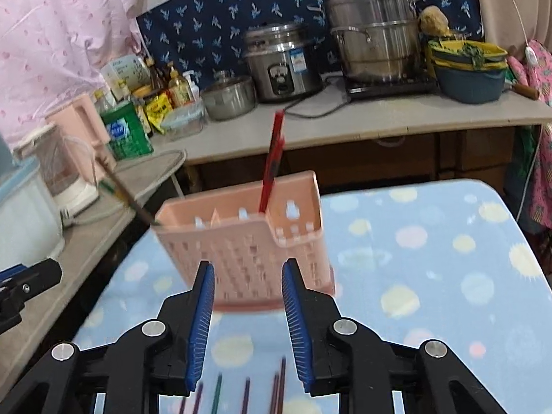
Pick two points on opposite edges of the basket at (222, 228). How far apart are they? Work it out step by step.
Actual size ≈ 15.7 cm
Edge pixels: (231, 186), (255, 310)
Apparent size = √((255 - 231)² + (310 - 186)²) = 126 px
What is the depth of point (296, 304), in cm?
9.4
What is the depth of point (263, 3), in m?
1.02
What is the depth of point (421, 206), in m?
0.43
